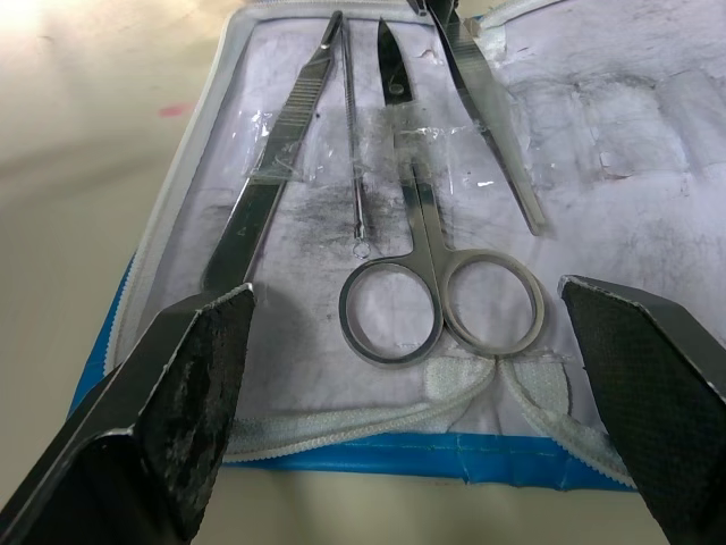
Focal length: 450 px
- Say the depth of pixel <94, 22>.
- around 7.2 inches
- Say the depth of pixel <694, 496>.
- around 2.4 inches
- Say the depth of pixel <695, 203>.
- around 4.3 inches
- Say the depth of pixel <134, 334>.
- around 4.0 inches
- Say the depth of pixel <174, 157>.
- around 4.9 inches
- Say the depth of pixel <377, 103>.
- around 5.4 inches
